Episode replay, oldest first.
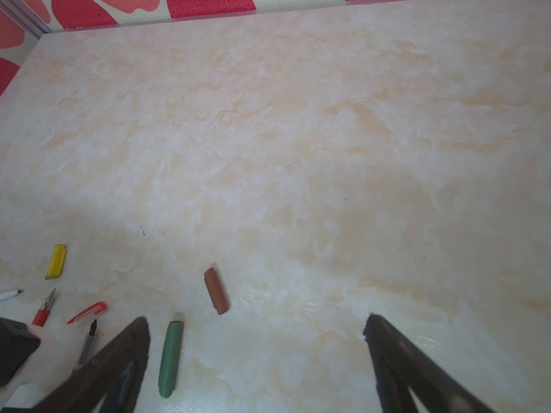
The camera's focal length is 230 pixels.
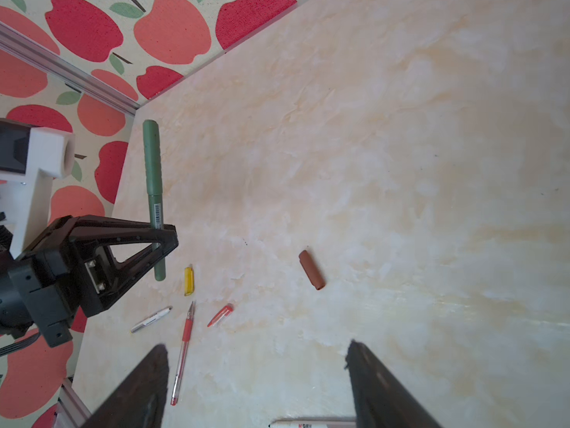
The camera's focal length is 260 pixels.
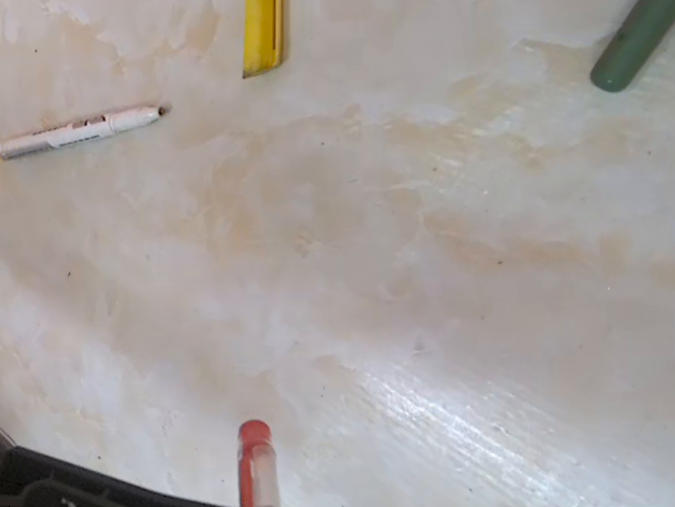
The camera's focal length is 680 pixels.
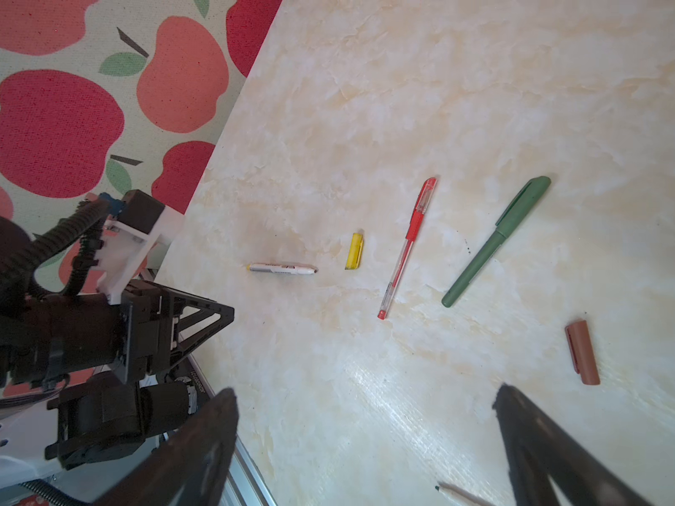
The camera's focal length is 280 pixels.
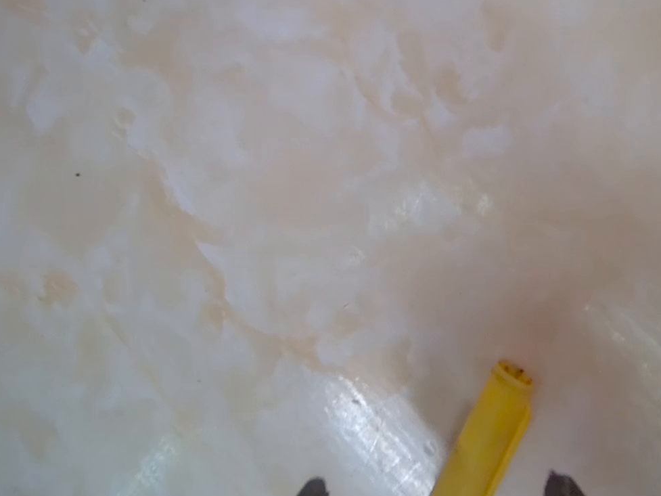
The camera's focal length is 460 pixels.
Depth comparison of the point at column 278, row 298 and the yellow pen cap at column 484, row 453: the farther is the point at column 278, row 298.
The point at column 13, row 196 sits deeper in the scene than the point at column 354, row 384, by 49 millimeters.
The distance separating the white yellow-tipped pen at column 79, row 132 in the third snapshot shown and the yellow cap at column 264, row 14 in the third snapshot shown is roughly 113 millimeters.
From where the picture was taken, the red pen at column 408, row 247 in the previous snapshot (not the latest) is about 299 millimeters away.
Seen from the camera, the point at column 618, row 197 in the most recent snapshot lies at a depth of 100 millimeters.
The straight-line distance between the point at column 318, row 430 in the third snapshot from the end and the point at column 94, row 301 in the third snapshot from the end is 138 millimeters.
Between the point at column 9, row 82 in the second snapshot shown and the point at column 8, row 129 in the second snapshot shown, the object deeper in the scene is the point at column 9, row 82 in the second snapshot shown.
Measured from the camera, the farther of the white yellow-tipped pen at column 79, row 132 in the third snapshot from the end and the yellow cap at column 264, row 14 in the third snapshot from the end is the white yellow-tipped pen.
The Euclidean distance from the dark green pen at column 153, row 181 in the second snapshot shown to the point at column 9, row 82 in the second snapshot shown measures 705 millimeters.
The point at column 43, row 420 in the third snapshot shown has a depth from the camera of 388 millimeters.
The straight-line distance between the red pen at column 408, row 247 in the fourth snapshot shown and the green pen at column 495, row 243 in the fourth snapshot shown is 86 millimeters.
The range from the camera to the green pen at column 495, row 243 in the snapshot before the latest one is 245 millimeters.
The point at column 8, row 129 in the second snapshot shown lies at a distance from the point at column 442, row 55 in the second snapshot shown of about 370 millimeters.
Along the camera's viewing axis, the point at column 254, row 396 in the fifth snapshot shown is 146 millimeters out.
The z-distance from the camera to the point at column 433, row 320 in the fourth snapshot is 273 millimeters.
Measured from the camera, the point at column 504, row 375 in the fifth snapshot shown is 107 millimeters away.
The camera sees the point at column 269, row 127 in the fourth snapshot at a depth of 483 millimeters.
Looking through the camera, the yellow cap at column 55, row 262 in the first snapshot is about 280 millimeters away.
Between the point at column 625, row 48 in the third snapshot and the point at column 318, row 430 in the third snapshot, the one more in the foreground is the point at column 625, row 48 in the third snapshot.
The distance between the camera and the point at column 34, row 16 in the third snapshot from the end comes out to 345 millimeters.
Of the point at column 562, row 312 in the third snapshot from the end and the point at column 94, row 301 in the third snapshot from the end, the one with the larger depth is the point at column 94, row 301 in the third snapshot from the end.
